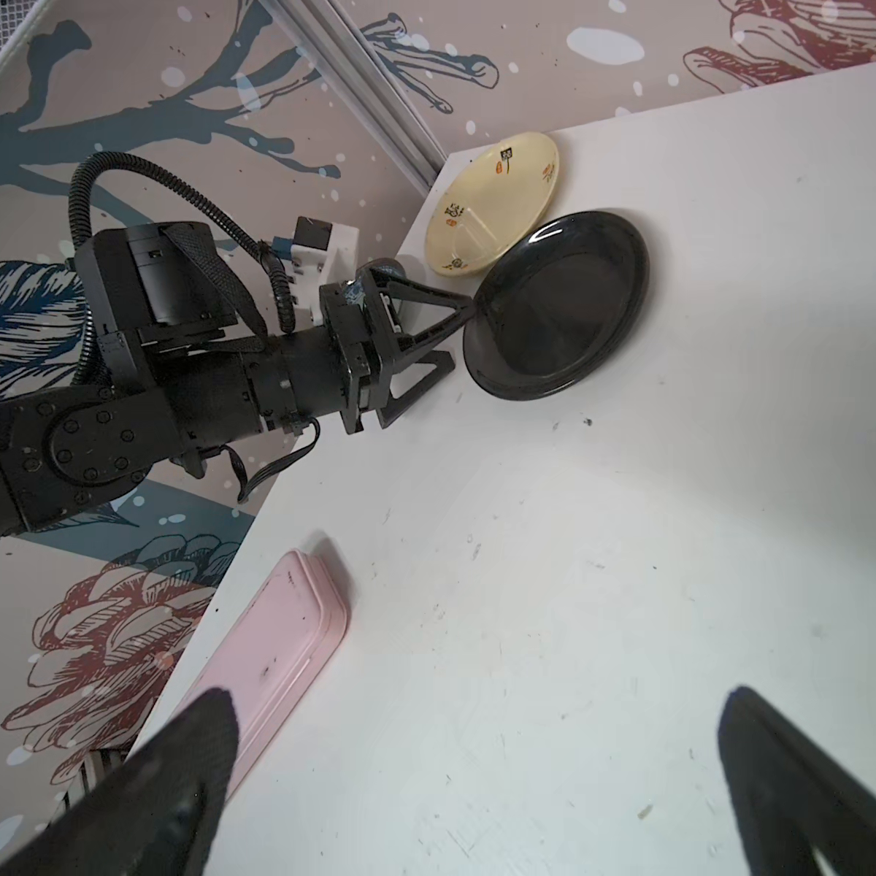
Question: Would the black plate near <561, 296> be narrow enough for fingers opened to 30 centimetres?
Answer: yes

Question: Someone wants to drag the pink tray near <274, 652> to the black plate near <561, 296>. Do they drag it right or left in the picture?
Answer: right

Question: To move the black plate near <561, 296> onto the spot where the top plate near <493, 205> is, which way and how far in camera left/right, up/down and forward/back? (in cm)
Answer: 4.9 centimetres left, 11.3 centimetres up, 11.3 centimetres forward

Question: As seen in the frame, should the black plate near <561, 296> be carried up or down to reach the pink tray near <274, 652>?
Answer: down

